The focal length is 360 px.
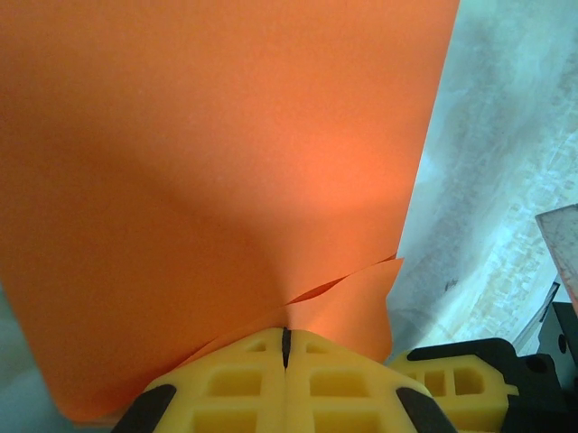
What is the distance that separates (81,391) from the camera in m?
0.07

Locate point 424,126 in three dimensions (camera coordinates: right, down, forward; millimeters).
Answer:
(42, -27, 104)

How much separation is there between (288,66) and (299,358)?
0.192ft

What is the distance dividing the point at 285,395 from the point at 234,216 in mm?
34

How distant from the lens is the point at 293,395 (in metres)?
0.06

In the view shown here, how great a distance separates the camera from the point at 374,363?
73 mm

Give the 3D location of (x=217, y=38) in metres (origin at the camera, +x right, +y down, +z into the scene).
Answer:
(-0.011, -0.029, 0.057)

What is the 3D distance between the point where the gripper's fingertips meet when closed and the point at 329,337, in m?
0.02

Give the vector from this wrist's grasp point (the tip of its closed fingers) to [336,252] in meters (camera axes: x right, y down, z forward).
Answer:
(0.014, -0.025, 0.004)

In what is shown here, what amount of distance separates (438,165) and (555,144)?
0.519 ft

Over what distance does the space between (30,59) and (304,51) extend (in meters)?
0.04

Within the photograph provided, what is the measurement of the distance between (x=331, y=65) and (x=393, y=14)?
0.02 metres

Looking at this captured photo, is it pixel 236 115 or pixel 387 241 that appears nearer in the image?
pixel 236 115

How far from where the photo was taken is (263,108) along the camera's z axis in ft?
0.22

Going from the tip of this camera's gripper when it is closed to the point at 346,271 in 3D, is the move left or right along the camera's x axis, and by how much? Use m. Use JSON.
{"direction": "right", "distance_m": 0.018}

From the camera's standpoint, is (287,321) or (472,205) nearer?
(287,321)

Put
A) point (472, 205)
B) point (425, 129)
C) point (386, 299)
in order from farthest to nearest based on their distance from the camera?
point (472, 205), point (386, 299), point (425, 129)

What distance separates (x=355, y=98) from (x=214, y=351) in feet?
0.21

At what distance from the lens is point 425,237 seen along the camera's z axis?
0.14m

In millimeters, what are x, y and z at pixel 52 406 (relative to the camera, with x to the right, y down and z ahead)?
(-41, 33, 62)

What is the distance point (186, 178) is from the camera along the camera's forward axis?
0.06 meters

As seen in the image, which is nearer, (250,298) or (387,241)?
(250,298)

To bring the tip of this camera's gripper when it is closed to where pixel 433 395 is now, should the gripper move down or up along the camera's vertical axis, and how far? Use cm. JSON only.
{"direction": "down", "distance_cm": 3.3}

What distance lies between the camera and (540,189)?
23.8cm

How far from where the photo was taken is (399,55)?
0.280 ft

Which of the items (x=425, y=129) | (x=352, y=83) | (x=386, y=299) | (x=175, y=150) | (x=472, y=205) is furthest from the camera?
(x=472, y=205)

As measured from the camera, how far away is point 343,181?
0.09 metres
